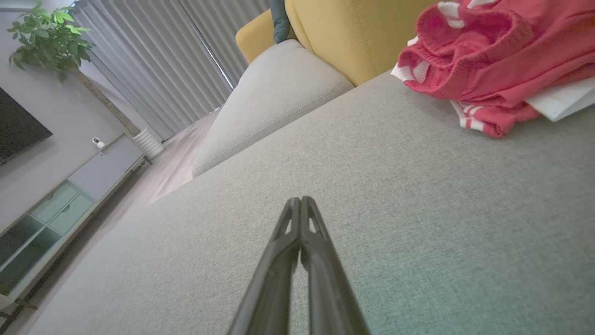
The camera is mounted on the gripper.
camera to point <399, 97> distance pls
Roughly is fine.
11 in or so.

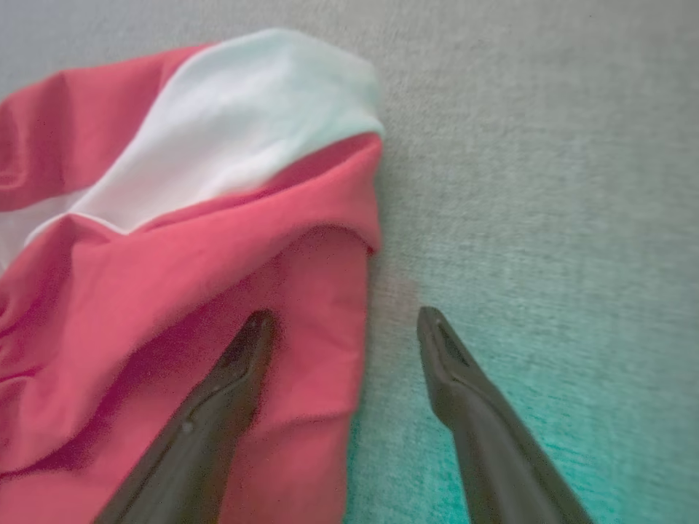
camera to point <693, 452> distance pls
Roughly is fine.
3 in or so.

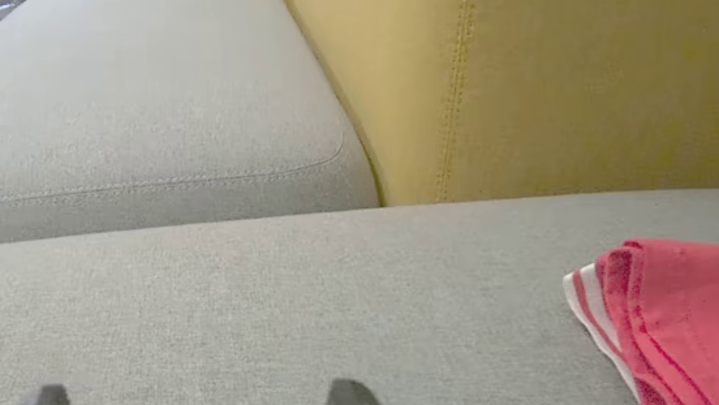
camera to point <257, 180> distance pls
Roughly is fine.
23 in or so.

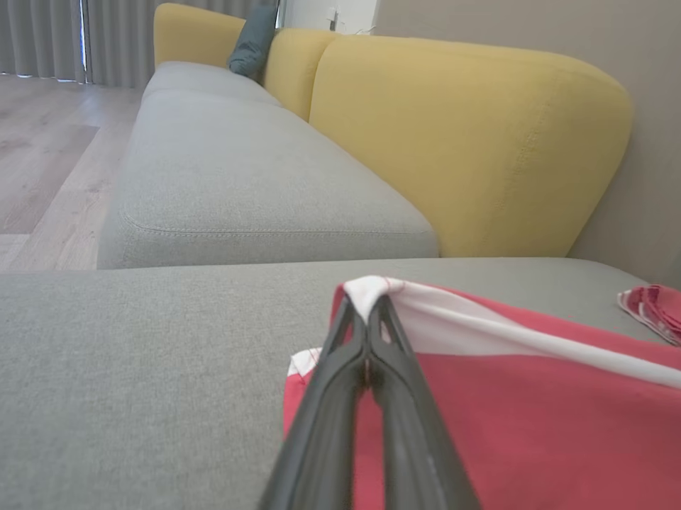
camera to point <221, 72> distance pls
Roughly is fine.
81 in or so.

